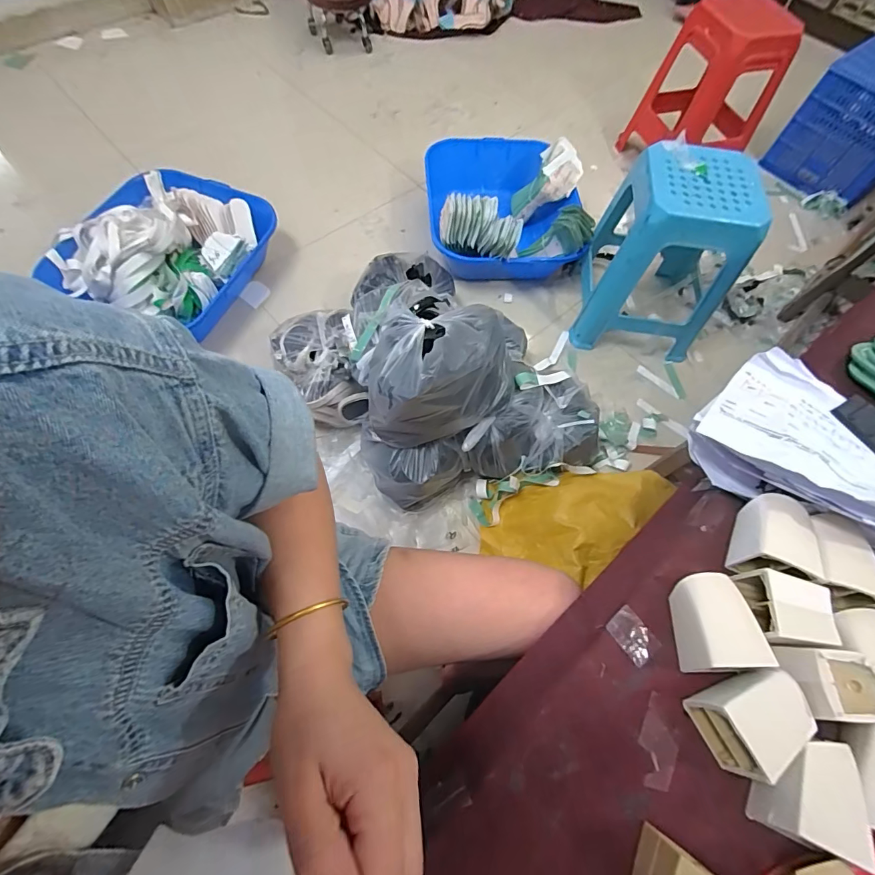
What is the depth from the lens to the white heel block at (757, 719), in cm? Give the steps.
Edges: (715, 684), (776, 783)
Real span across the line of sight ≈ 9.8 cm
Span in pixels = √((776 − 715)² + (783 − 684)²) = 116 px
Focal length ≈ 430 px
Depth = focal length × real span ÷ span in pixels = 430 × 9.8 ÷ 116 = 36.3 cm
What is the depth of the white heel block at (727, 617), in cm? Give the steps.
Edges: (675, 650), (772, 651)
Real span across the line of sight ≈ 8.9 cm
Span in pixels = √((772 − 675)² + (651 − 650)²) = 97 px
Depth = focal length × real span ÷ span in pixels = 430 × 8.9 ÷ 97 = 39.5 cm
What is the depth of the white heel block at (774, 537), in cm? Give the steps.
Edges: (724, 560), (822, 560)
Real span across the line of sight ≈ 9.7 cm
Span in pixels = 822 − 724 = 98 px
Depth = focal length × real span ÷ span in pixels = 430 × 9.7 ÷ 98 = 42.6 cm
